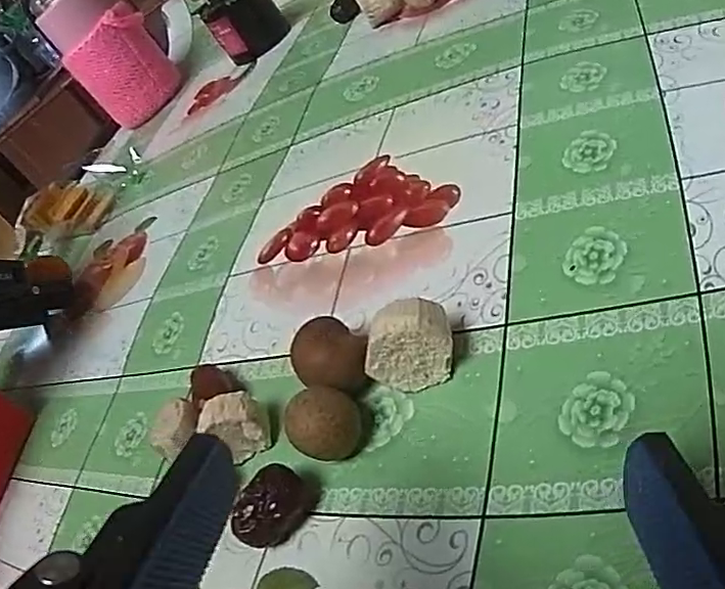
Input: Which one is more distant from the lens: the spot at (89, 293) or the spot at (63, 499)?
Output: The spot at (89, 293)
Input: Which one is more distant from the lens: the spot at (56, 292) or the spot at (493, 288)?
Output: The spot at (56, 292)
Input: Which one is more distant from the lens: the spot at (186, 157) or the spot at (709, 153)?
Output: The spot at (186, 157)
